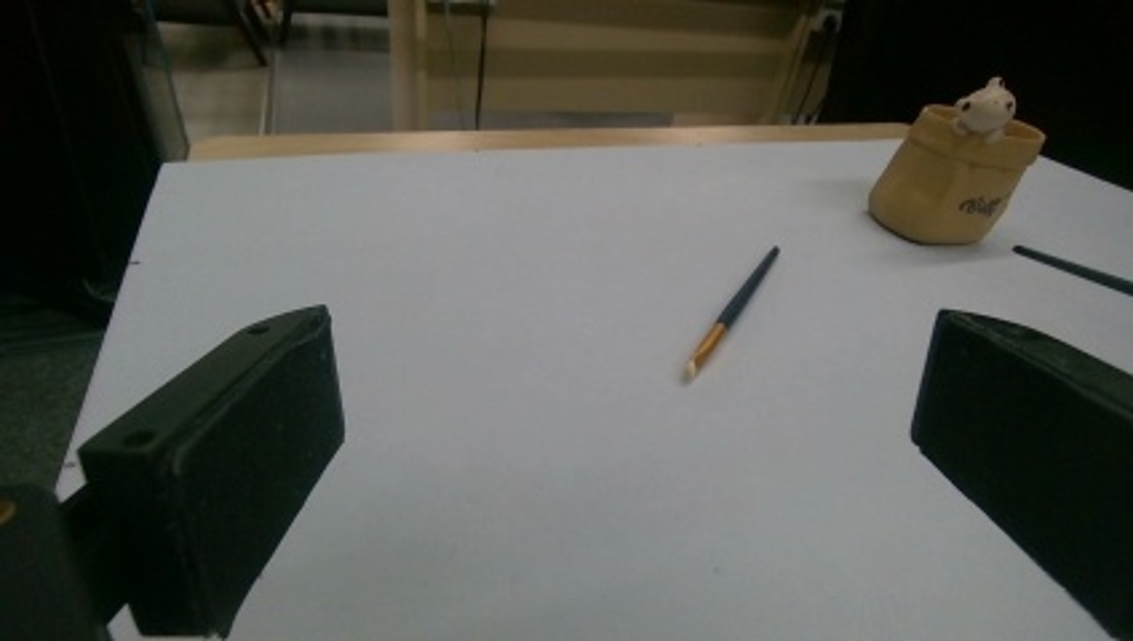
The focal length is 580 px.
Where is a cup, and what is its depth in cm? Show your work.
Location: (952, 188)
Edge pixels: (909, 133), (1011, 195)
Size in pixels = √((1011 − 909)² + (195 − 133)²) = 119 px
Physical size ≈ 7.8 cm
Distance from the camera = focal length × physical size ÷ size in pixels = 580 × 7.8 ÷ 119 = 38.0 cm
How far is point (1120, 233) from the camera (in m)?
0.455
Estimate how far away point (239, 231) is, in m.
0.305
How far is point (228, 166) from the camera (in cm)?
36.5
